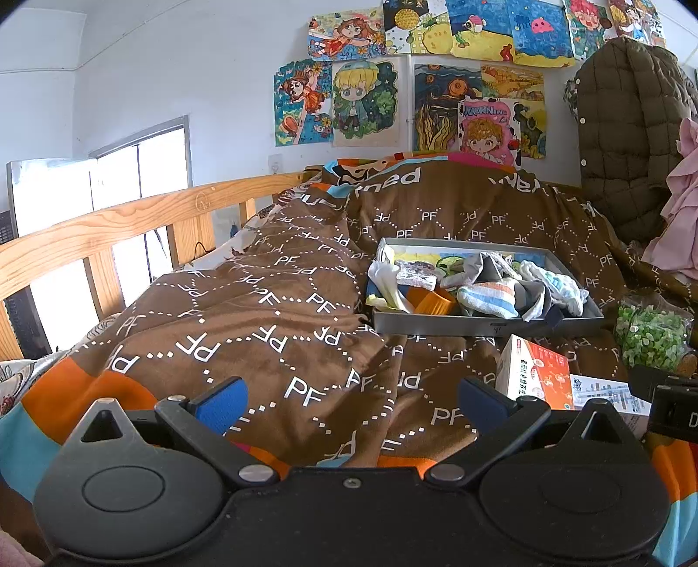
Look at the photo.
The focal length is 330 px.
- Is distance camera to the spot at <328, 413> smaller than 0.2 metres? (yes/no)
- No.
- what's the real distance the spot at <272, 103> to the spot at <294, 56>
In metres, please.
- ~0.230 metres
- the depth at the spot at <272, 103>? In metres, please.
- That's 1.161 metres.
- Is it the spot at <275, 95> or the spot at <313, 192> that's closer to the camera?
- Pretty sure it's the spot at <313, 192>.
